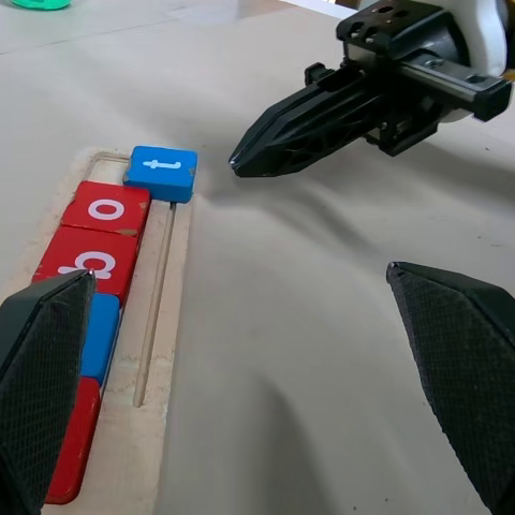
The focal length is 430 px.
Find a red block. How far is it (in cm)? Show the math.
Position in the image: (109, 208)
Opposite edges: (71, 201), (147, 214)
Size in pixels = sqrt((147 - 71)^2 + (214 - 201)^2) = 77 px
True size ≈ 3.3 cm
Depth = focal length * true size / size in pixels = 430 * 3.3 / 77 = 18.4 cm
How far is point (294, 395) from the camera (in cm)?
13.7
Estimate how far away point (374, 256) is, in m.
0.195
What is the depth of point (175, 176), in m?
0.196
